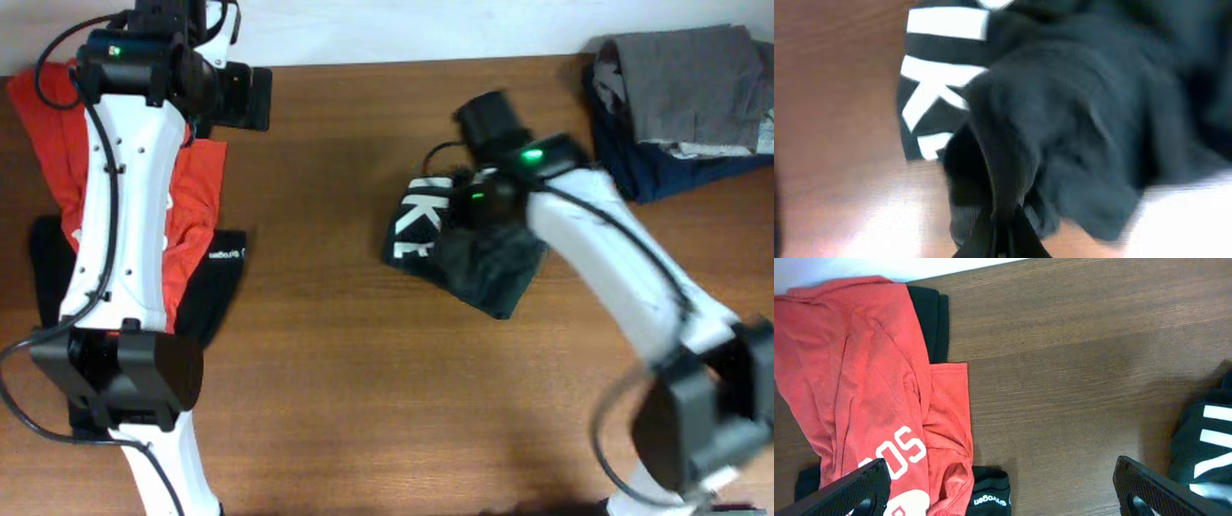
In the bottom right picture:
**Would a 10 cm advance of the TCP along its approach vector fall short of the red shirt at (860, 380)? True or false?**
true

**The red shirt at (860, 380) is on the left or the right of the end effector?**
left

